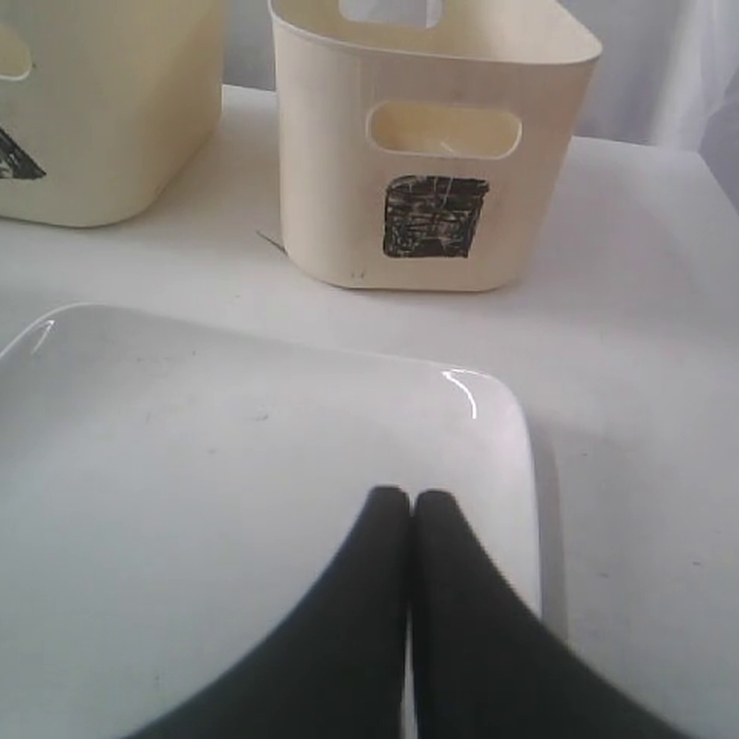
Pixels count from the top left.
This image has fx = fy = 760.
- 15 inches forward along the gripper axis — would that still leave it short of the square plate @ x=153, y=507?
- No
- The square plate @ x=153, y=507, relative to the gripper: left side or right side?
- Left
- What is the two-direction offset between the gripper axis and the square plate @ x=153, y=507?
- Left 3.9 inches and down 3.8 inches
